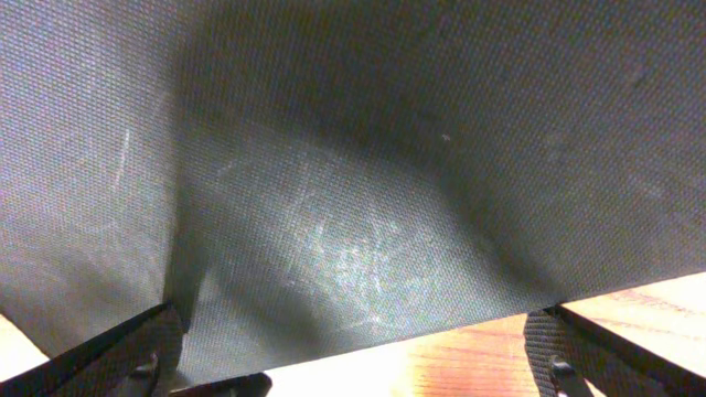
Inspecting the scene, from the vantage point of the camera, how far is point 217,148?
8.4 cm

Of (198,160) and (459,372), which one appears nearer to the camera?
(198,160)

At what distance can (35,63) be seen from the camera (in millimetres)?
77

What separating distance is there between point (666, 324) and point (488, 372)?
0.092 m

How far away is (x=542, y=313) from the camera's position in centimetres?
8.6

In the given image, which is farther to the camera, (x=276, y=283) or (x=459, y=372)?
(x=459, y=372)

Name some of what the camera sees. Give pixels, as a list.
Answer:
- matte lid (386, 143)

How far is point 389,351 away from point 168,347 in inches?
5.90

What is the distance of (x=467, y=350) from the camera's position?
0.667ft

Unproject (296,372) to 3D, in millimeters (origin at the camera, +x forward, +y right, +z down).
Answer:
(234, -35, 115)

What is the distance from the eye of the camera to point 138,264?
9.8 centimetres

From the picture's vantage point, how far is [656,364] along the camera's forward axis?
6.1 cm

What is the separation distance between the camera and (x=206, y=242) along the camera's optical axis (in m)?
0.094

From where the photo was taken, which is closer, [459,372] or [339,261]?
[339,261]

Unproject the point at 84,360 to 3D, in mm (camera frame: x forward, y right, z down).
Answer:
(66, -49, 30)

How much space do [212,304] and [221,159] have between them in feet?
0.144

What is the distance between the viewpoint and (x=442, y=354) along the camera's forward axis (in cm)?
20.7

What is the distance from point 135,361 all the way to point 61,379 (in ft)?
0.059
